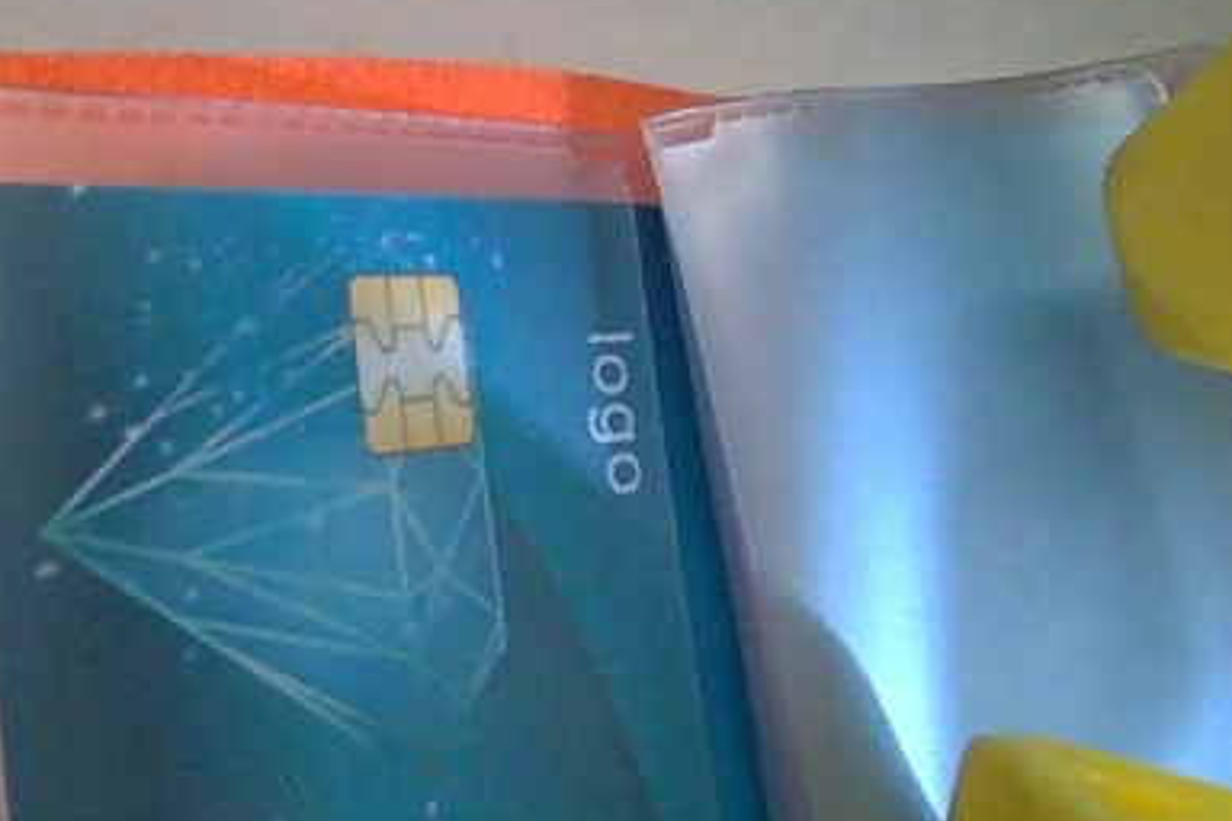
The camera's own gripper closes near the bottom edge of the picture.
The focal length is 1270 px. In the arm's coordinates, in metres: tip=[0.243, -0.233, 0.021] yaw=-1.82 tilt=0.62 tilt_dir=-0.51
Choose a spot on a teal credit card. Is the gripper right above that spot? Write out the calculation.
Teal credit card: at (383, 803)
Going straight down, the gripper lands at: (481, 807)
Gap right in the image ≈ -0.010 m
Gap up in the image ≈ 0.006 m
Image right, in the arm's axes = (cos(yaw), sin(yaw)) = (cos(-1.82), sin(-1.82)) = (-0.247, -0.969)
Image up, in the arm's axes = (-sin(yaw), cos(yaw)) = (0.969, -0.247)
Move = gap right × image right + gap up × image up = -0.010 × (-0.247, -0.969) + 0.006 × (0.969, -0.247) = (0.008, 0.008) m
Goal = tip + move = (0.243, -0.233) + (0.008, 0.008) = (0.251, -0.225) m
Distance to move = √(0.008² + 0.008²) = 0.011 m
Lined up (within 0.02 m)? 0.011 < 0.02, so yes
